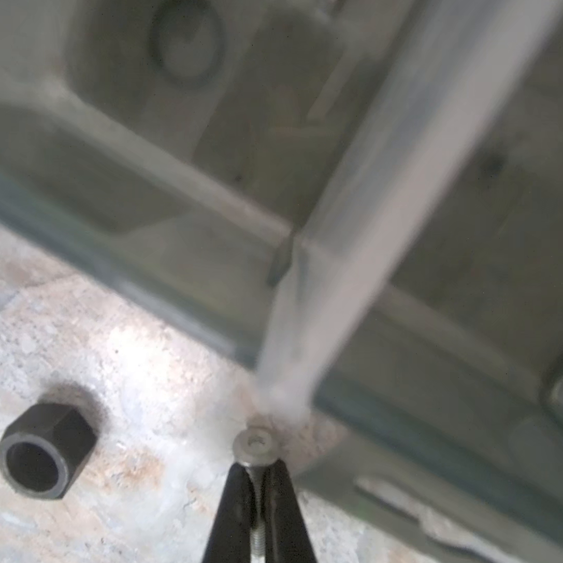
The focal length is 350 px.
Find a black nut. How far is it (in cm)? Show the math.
Location: (49, 439)
Opposite edges: (10, 424), (79, 473)
Size in the image = √((79 − 10)² + (473 − 424)²) = 85 px
Real size ≈ 2.2 cm
Distance = focal length × real size / size in the image = 350 × 2.2 / 85 = 9.1 cm
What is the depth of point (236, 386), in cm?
9.3
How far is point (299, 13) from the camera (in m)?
0.07
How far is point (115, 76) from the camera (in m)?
0.07
